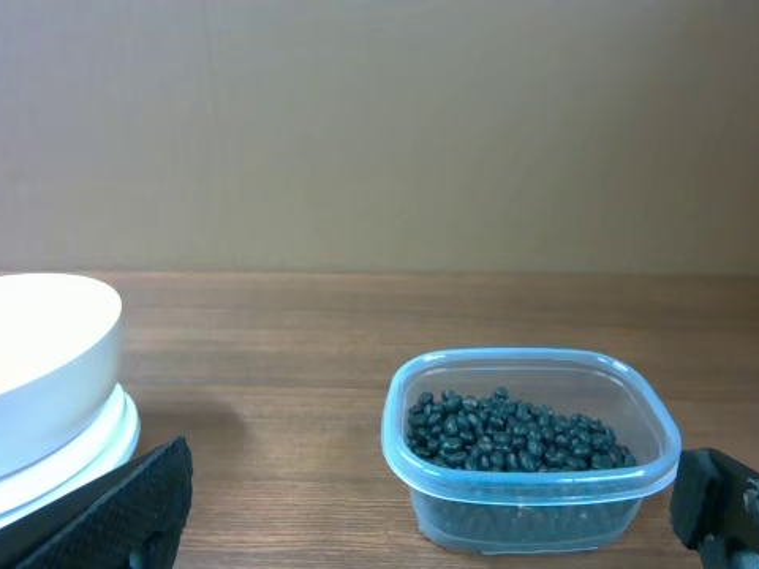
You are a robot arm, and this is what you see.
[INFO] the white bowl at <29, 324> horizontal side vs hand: left
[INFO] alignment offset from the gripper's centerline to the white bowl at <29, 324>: 29.6 centimetres left / 10.6 centimetres down
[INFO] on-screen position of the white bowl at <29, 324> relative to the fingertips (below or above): above
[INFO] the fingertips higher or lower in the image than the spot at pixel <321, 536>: higher
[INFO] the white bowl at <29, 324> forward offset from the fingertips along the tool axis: 24.4 centimetres
